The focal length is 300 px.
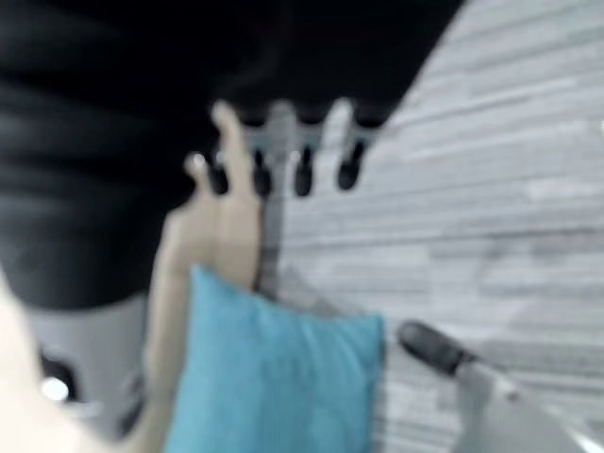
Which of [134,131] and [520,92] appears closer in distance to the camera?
[134,131]

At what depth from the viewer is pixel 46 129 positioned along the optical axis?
0.057m

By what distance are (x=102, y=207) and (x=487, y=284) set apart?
2.024 feet

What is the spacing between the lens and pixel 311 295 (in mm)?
650

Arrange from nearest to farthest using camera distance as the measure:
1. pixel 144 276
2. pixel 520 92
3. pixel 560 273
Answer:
pixel 144 276 < pixel 560 273 < pixel 520 92

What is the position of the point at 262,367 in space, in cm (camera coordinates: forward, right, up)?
(40.0, -3.3, -17.0)

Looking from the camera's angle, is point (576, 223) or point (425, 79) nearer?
point (576, 223)

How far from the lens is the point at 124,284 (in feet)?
0.268

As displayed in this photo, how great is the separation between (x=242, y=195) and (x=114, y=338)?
623 millimetres

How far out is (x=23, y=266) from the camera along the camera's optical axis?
0.232 ft

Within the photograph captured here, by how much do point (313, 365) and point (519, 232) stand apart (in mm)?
432

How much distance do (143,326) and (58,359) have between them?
0.078 ft

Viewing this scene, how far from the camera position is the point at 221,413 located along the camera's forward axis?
1.173 ft

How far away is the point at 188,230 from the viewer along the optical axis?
52.6 centimetres

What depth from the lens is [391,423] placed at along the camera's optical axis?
20.80 inches

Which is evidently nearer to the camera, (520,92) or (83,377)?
(83,377)

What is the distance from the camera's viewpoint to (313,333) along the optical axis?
0.477 m

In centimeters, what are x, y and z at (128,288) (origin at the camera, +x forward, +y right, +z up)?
(8.3, -4.4, -1.3)

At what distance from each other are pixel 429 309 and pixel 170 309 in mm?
459

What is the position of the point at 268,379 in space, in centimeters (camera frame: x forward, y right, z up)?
(39.6, -2.6, -18.5)

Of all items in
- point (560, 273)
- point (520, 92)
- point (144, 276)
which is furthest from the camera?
point (520, 92)

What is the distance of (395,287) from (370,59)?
0.573m

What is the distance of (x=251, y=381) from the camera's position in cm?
38.5
